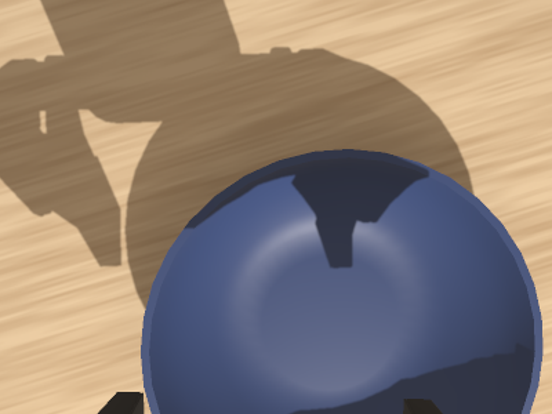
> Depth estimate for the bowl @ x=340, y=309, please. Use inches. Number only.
8.6
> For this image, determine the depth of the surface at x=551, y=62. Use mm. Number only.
219
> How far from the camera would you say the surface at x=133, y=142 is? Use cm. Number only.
21.3
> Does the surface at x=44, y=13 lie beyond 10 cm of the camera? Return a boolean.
true
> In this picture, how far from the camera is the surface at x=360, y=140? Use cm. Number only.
21.8
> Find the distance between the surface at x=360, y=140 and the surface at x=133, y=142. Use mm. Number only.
94
